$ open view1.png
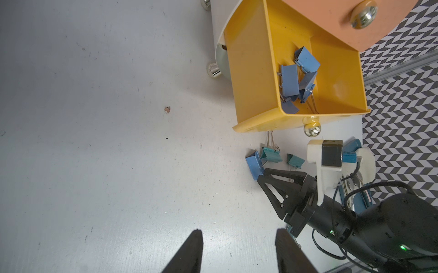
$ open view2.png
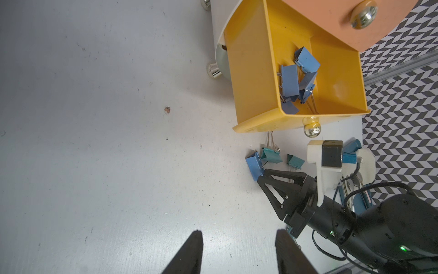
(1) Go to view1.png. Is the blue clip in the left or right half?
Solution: right
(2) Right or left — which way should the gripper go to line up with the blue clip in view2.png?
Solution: right
